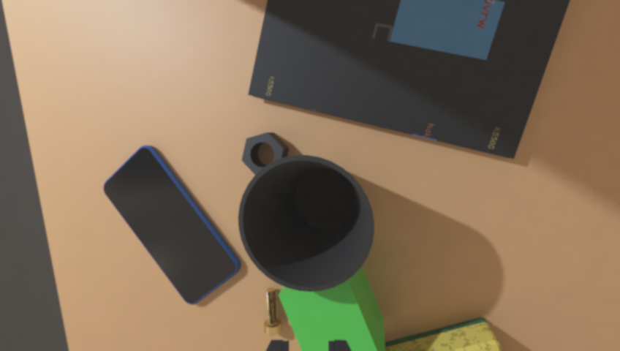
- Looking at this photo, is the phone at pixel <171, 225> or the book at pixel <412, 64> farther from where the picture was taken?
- The phone is deeper.
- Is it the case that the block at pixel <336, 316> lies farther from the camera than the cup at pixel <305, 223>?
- no
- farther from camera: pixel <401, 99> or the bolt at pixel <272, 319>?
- The bolt at pixel <272, 319> lies farther out.
